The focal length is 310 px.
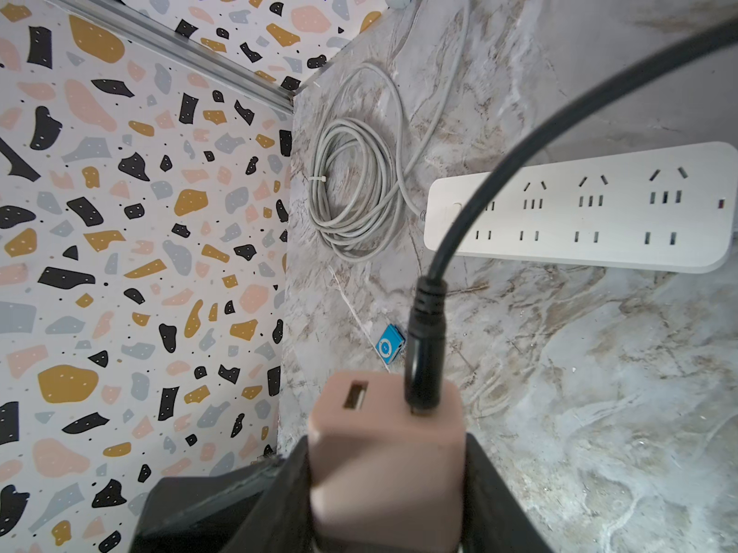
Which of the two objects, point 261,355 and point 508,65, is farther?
point 261,355

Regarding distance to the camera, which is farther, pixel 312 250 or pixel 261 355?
pixel 261 355

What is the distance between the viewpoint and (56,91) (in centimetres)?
48.8

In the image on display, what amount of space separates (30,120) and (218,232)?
0.912 feet

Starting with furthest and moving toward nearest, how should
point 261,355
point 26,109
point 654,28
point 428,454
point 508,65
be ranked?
point 261,355
point 26,109
point 508,65
point 654,28
point 428,454

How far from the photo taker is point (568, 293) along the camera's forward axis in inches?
9.95

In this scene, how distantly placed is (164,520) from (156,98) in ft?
2.116

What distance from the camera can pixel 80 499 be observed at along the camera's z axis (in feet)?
1.651

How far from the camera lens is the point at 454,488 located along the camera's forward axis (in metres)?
0.071

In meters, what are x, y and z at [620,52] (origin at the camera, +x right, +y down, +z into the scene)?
(0.202, -0.168, 0.236)

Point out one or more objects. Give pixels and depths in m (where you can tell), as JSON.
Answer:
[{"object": "power strip", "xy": [598, 249], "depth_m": 0.214}, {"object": "black cable", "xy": [429, 335]}, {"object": "pink charger", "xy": [382, 431], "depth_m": 0.071}]

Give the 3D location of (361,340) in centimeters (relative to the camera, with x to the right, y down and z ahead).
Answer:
(-1.0, 8.6, 44.9)

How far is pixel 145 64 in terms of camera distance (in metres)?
0.554

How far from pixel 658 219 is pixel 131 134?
28.02 inches

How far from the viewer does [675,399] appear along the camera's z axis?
0.652ft

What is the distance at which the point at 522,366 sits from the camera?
277mm

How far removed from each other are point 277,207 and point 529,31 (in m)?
0.556

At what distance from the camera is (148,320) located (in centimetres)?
56.0
